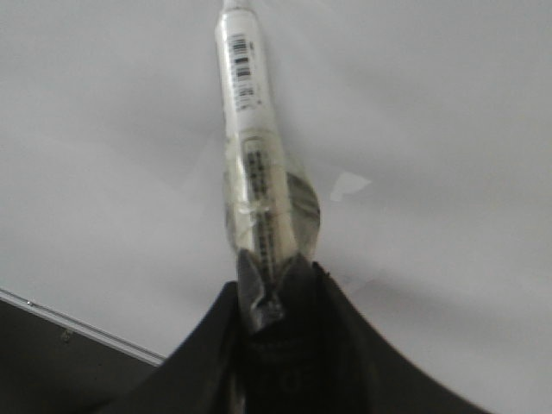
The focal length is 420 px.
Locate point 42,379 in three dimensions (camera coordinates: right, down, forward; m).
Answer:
(-0.537, 0.424, 0.998)

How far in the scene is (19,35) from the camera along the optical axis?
198 mm

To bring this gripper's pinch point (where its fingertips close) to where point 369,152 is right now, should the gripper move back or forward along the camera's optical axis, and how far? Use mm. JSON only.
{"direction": "forward", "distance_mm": 59}

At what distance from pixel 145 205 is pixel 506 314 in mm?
184

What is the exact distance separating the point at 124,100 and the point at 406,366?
170mm

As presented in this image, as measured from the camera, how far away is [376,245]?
19.7cm

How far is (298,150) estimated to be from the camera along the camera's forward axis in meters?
0.188

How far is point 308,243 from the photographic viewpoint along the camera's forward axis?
11.0 cm

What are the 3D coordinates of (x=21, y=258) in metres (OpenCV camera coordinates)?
(-0.182, 0.044, 0.311)

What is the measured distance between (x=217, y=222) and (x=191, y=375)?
0.152m

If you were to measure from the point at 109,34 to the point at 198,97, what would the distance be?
1.78 inches

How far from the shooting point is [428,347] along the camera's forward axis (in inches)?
8.60

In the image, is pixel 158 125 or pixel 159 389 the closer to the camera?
pixel 159 389

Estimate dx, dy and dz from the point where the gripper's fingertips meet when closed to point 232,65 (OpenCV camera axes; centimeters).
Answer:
(-1.7, -7.6, 2.5)

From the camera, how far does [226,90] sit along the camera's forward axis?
0.141m

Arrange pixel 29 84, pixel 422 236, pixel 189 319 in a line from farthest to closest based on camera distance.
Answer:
pixel 189 319 → pixel 29 84 → pixel 422 236

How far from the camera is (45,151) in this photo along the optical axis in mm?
230

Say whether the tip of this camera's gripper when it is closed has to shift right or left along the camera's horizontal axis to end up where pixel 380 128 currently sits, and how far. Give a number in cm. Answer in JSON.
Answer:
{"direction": "right", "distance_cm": 4.0}

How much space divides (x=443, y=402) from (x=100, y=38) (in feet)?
0.609

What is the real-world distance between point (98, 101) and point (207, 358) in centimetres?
16.1

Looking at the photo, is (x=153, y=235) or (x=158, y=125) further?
(x=153, y=235)

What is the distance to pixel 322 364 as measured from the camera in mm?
74

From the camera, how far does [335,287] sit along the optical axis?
0.341 ft

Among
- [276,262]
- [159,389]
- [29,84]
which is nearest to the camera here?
[159,389]

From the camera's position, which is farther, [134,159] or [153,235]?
[153,235]

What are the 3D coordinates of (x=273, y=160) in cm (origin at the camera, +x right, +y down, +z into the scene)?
(0.0, -0.9, 10.8)

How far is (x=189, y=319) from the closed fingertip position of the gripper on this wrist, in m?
0.185
